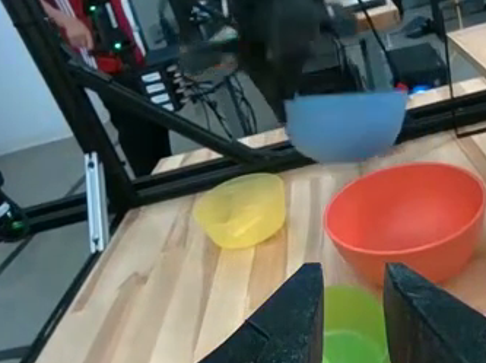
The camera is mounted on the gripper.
Operator: To get the yellow bowl located at [240, 210] over to the orange bowl located at [405, 216], would it have to go right or left in the image?
(a) right
(b) left
Robot: a
Operator: Looking at the gripper camera image, is the yellow bowl located at [240, 210] narrower than 2 in?
(a) No
(b) Yes
Robot: a
